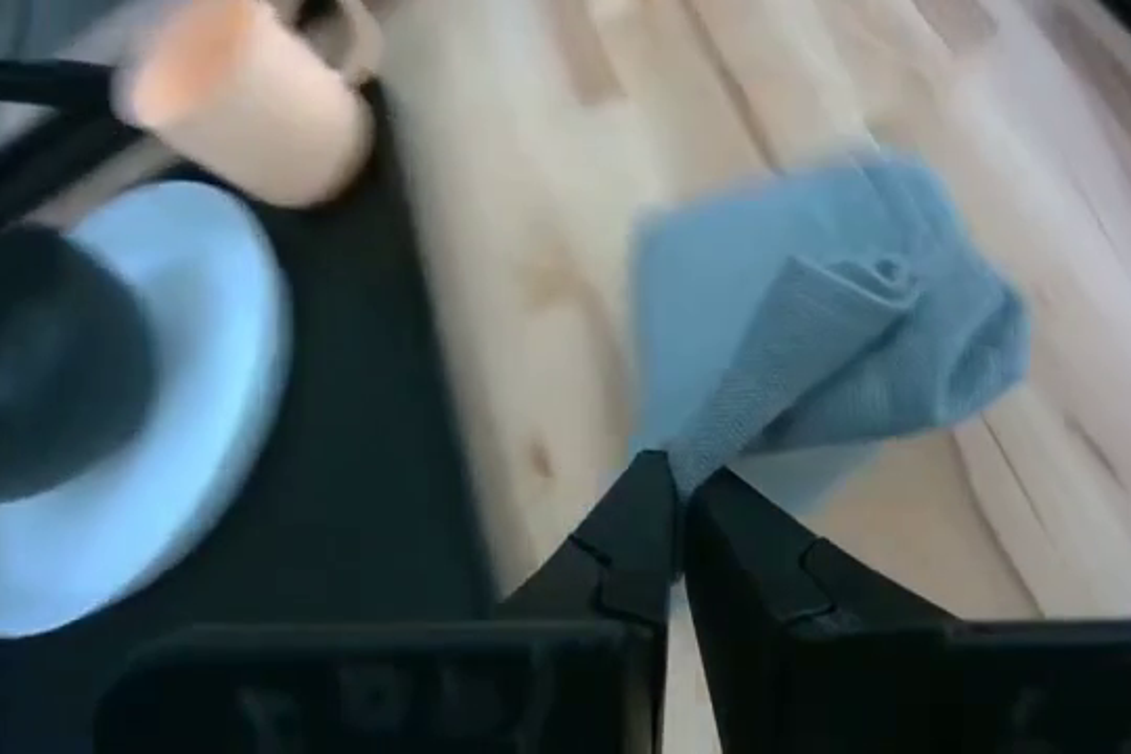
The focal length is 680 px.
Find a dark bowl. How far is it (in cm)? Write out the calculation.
Pixel: (57, 359)
Edge pixels: (57, 233), (57, 484)
Apparent size = 484 − 233 = 251 px
Actual size ≈ 12.4 cm
Distance from the camera = focal length × actual size ÷ apparent size = 680 × 12.4 ÷ 251 = 33.6 cm
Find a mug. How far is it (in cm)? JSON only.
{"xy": [225, 86], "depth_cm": 31.4}
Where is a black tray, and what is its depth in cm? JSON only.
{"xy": [342, 545], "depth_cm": 30.7}
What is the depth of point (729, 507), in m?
0.08
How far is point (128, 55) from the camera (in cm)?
51.8
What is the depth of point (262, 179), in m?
0.36
